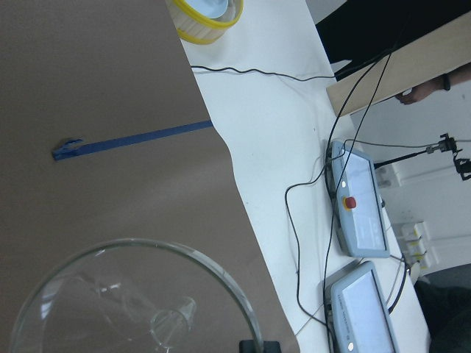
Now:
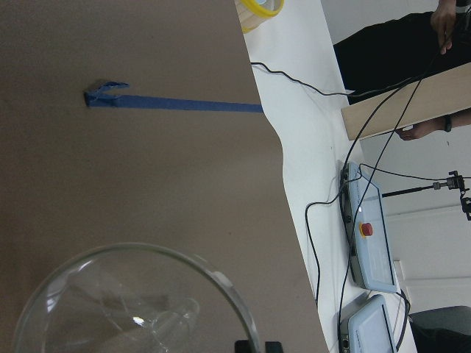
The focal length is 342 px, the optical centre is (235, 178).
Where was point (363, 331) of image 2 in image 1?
[347, 295]
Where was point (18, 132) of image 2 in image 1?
[6, 190]
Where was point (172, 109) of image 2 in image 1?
[123, 145]
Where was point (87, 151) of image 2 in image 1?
[56, 192]
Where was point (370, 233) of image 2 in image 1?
[353, 206]
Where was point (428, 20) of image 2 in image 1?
out of view
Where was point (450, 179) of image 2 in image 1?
[442, 142]
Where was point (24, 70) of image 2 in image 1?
[6, 147]
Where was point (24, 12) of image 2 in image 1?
[1, 106]
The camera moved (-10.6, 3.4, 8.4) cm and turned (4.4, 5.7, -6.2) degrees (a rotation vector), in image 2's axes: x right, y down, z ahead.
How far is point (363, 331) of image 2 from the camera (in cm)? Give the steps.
In image 1: (347, 295)
Lens distortion: small
With the camera's turn undone = (347, 295) rotated by (-4.4, -5.7, 6.2) degrees = (299, 332)
Disparity in x = 299 - 363 = -64 px
Pixels from centre = 299 - 235 = 64 px
Depth = (focal length × move right - pixels from centre × move ahead) / disparity = (342 × (-10.6) - 64 × 8.4) / (-64) = (-3625.2 - 537.6) / (-64) = -4162.8 / (-64) = 65.0 cm
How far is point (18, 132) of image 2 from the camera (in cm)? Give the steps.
In image 1: (6, 190)
Lens distortion: small
With the camera's turn undone = (6, 190) rotated by (-4.4, -5.7, 6.2) degrees = (-49, 190)
Disparity in x = -49 - 18 = -67 px
Pixels from centre = -49 - 235 = -284 px
Depth = (focal length × move right - pixels from centre × move ahead) / disparity = (342 × (-10.6) - (-284) × 8.4) / (-67) = (-3625.2 - (-2385.6)) / (-67) = -1239.6 / (-67) = 18.5 cm
